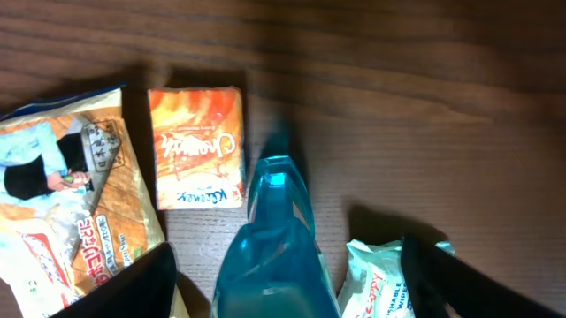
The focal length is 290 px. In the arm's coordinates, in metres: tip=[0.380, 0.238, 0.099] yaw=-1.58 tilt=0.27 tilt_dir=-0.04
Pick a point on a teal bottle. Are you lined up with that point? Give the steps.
Teal bottle: pixel (274, 285)
Spot straight below the gripper: (279, 263)
Error right in the picture ≈ -0.001 m
Error up in the picture ≈ 0.006 m (as if seen from straight overhead; perspective puts the point's pixel below the landing spot)
Picture right, in the arm's axes = (cos(yaw), sin(yaw)) = (cos(-1.58), sin(-1.58)) = (-0.009, -1.000)
Picture up, in the arm's axes = (-sin(yaw), cos(yaw)) = (1.000, -0.009)
Move = error right * picture right + error up * picture up = -0.001 * (-0.009, -1.000) + 0.006 * (1.000, -0.009) = (0.006, 0.001) m
Target = tip + move = (0.380, 0.238) + (0.006, 0.001) = (0.386, 0.239) m
Distance to move = sqrt(0.006^2 + 0.001^2) = 0.006 m
Lined up (within 0.02 m)? 0.006 < 0.02, so yes
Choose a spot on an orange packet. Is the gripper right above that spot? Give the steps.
Orange packet: pixel (197, 122)
Spot straight below the gripper: (279, 263)
Error right in the picture ≈ -0.046 m
Error up in the picture ≈ 0.044 m
Picture right, in the arm's axes = (cos(yaw), sin(yaw)) = (cos(-1.58), sin(-1.58)) = (-0.009, -1.000)
Picture up, in the arm's axes = (-sin(yaw), cos(yaw)) = (1.000, -0.009)
Move = error right * picture right + error up * picture up = -0.046 * (-0.009, -1.000) + 0.044 * (1.000, -0.009) = (0.044, 0.046) m
Target = tip + move = (0.380, 0.238) + (0.044, 0.046) = (0.424, 0.284) m
Distance to move = sqrt(0.044^2 + 0.046^2) = 0.064 m
Lined up (within 0.02 m)? 0.064 >= 0.02, so no
